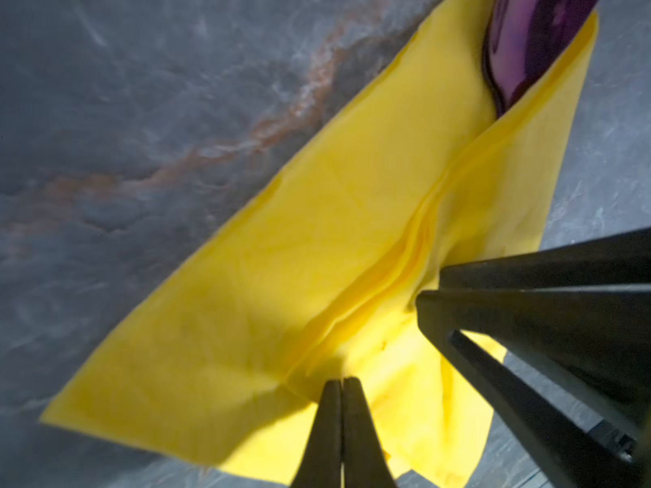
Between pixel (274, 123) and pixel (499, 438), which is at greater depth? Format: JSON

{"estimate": "pixel (499, 438)"}

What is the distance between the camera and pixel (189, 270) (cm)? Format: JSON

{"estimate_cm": 7.4}

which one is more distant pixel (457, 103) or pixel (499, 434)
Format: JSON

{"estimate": "pixel (499, 434)"}

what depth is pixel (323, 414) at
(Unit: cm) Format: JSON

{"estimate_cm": 7.6}

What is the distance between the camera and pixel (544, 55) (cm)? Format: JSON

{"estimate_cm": 8.6}

